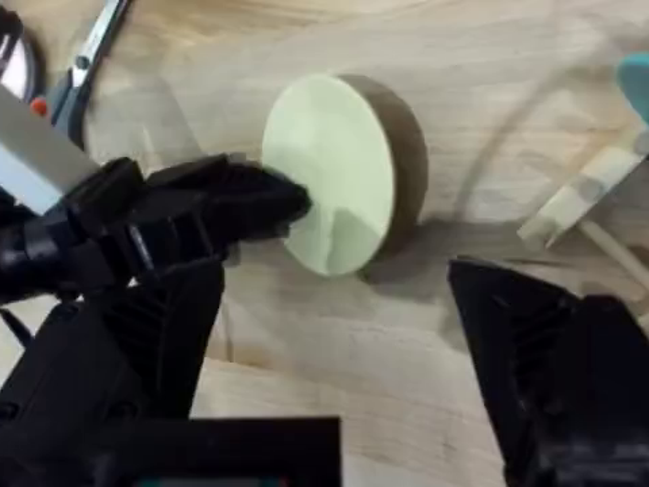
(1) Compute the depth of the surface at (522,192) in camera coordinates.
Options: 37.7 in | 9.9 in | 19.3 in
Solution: 9.9 in
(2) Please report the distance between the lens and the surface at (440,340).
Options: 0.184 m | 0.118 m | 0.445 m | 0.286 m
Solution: 0.286 m
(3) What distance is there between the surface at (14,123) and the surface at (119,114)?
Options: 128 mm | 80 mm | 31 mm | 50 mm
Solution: 128 mm
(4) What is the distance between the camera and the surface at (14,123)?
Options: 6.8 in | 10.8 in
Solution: 10.8 in
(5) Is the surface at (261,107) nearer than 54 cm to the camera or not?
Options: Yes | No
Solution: Yes
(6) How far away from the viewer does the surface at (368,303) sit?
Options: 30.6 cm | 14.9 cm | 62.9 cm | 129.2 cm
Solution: 30.6 cm
